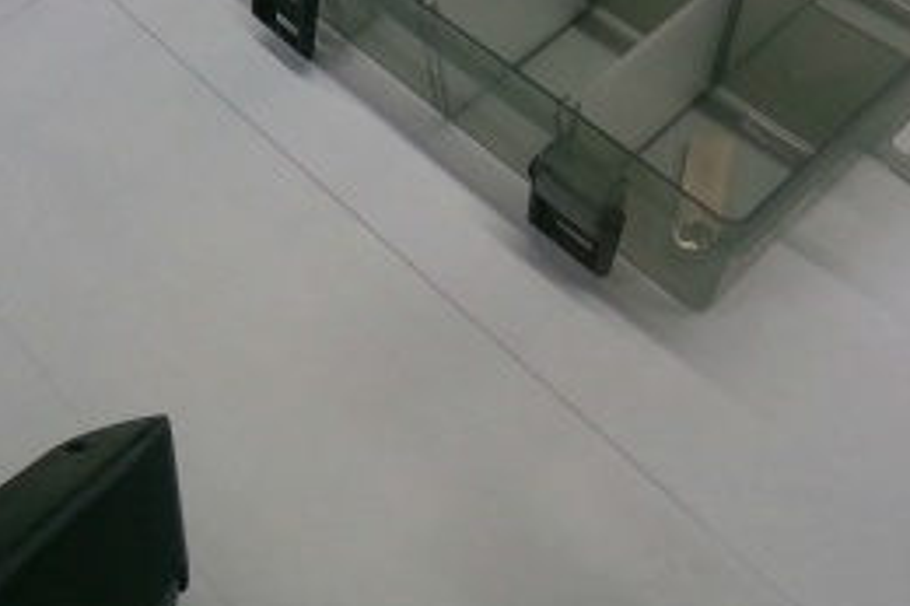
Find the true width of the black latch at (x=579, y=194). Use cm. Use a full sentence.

The black latch at (x=579, y=194) is approximately 2.8cm in width.

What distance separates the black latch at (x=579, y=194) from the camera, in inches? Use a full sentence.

In this image, the depth of the black latch at (x=579, y=194) is roughly 7.1in.

